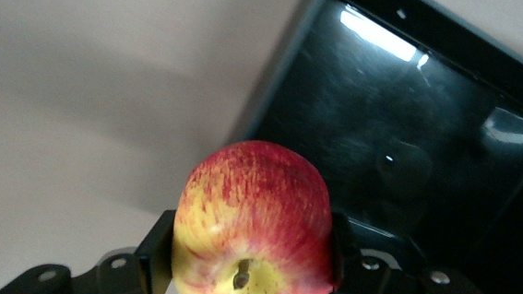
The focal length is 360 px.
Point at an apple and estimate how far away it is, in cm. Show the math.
Location: (253, 235)
Endpoints: (173, 231), (330, 231)
Span in the image = 330 - 173 = 157 px
Physical span: about 6.1 cm
Distance from the camera = focal length * physical span / span in the image = 360 * 6.1 / 157 = 14.0 cm
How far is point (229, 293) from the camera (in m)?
0.14
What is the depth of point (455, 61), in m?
0.32
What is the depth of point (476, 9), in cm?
31.3
